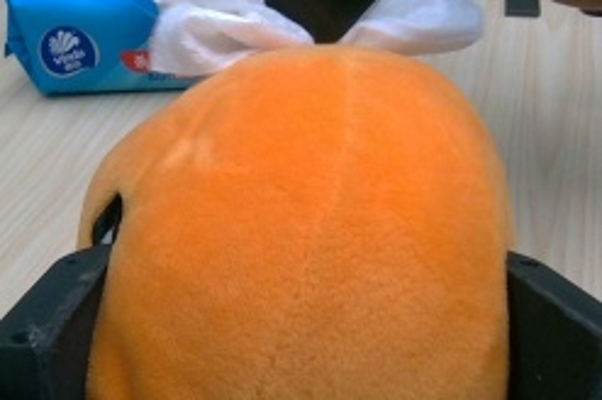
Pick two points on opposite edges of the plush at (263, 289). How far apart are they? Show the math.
Real size ≈ 5.9 cm
Endpoints: (106, 289), (505, 289)
Size in the image = 505 − 106 = 399 px
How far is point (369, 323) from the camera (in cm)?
6.6
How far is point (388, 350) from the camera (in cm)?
6.6
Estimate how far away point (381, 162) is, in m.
0.071
